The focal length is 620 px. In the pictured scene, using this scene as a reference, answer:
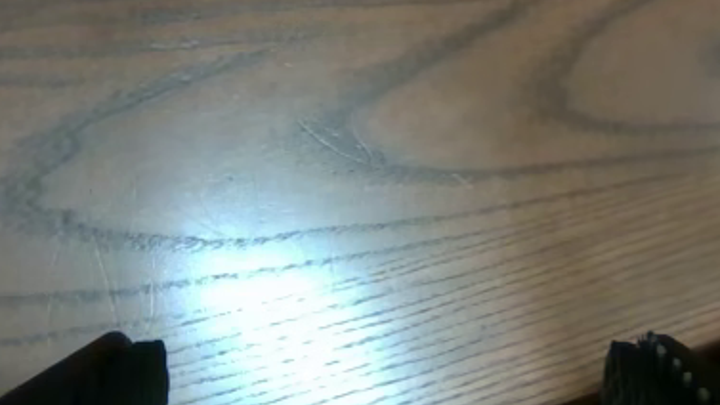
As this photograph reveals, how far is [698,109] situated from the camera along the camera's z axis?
284 millimetres

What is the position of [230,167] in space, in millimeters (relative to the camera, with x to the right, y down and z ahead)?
(-48, -14, 235)

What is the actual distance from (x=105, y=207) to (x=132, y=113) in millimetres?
36

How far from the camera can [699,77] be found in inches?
10.99

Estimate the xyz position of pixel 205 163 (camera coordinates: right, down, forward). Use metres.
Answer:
(-0.057, -0.015, 0.232)

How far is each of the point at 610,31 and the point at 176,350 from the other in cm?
22.3

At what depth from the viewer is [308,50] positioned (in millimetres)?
228

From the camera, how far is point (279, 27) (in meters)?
0.223

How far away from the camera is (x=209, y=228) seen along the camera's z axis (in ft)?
0.787

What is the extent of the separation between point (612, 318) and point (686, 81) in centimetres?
12.1

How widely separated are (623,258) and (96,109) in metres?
0.242

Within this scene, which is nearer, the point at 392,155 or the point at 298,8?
the point at 298,8

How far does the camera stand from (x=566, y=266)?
291 millimetres

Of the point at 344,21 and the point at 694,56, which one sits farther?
the point at 694,56

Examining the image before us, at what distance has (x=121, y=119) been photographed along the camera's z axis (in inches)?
8.63

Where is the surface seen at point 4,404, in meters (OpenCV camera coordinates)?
(-0.040, 0.022, 0.073)

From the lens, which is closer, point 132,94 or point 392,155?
point 132,94

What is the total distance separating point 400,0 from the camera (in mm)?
231

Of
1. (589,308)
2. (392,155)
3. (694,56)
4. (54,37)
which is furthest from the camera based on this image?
(589,308)

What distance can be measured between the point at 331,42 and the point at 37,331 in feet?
0.495

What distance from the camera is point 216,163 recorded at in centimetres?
23.3

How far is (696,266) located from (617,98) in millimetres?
107

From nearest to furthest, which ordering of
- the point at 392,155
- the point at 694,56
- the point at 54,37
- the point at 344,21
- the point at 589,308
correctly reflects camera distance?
1. the point at 54,37
2. the point at 344,21
3. the point at 392,155
4. the point at 694,56
5. the point at 589,308
